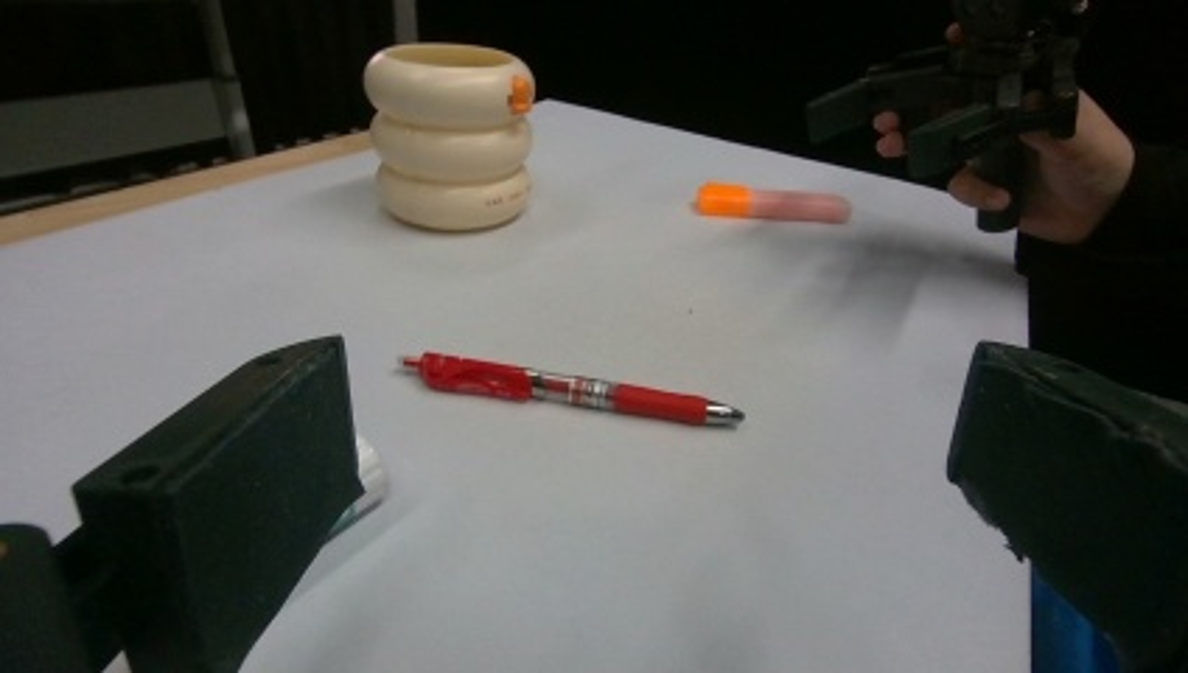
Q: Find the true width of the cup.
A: ~9.8cm
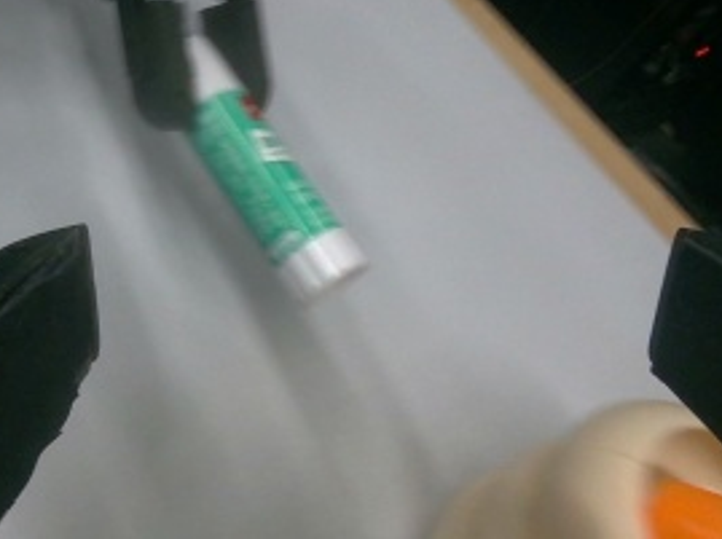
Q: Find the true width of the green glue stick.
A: ~2.3cm
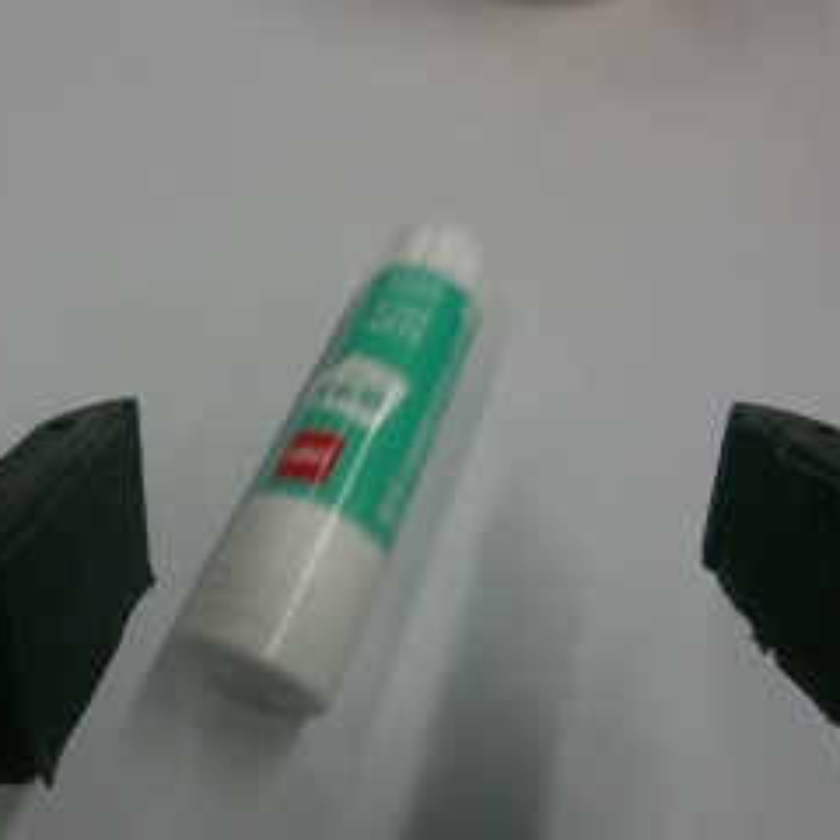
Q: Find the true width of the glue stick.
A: ~2.4cm
